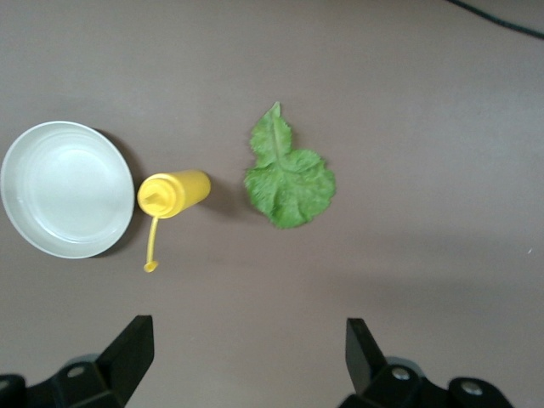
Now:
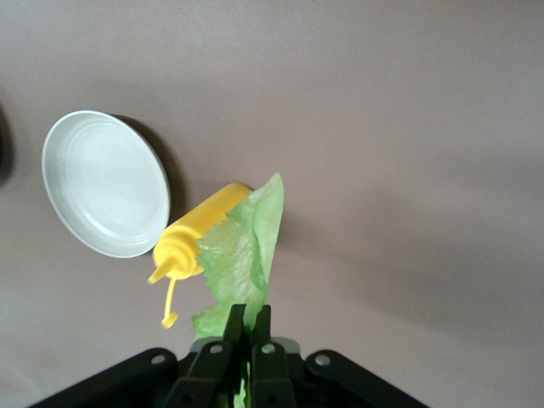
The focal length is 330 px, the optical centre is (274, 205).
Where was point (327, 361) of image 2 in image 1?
on the gripper
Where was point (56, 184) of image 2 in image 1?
[14, 196]
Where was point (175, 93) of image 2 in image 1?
[137, 104]
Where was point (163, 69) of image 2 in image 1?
[127, 86]
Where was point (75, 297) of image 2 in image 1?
[20, 324]
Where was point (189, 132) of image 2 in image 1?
[150, 134]
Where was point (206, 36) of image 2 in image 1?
[163, 60]
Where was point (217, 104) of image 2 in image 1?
[173, 110]
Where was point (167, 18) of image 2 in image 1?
[131, 48]
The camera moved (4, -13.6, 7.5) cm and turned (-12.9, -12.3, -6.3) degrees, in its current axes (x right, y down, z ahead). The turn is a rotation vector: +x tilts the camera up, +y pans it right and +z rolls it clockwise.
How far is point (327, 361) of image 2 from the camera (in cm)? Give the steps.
Match in image 1: it moves with the camera, so can't triangulate
Estimated depth ≈ 10.7 cm
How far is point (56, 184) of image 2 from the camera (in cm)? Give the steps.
Match in image 1: (14, 196)
Lens distortion: small
Corrected for the turn = (14, 196) rotated by (12.9, 12.3, 6.3) degrees = (112, 103)
Shift in y = 103 − 184 = -81 px
Pixels from centre = 103 − 205 = -102 px
Depth = (focal length × move down − pixels from centre × move ahead) / shift = (330 × (-13.6) − (-102) × 7.5) / (-81) = (-4488 − (-765)) / (-81) = -3723 / (-81) = 46.0 cm
